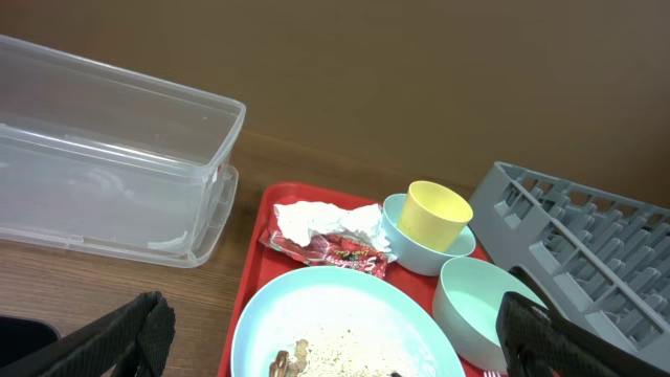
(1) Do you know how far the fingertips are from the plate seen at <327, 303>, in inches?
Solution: 8.9 in
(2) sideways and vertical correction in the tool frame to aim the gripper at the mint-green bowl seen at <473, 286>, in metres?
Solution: right by 0.154 m, down by 0.189 m
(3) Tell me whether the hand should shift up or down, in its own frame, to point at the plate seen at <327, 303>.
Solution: down
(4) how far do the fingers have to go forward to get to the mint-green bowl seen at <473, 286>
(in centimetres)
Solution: 21.9 cm
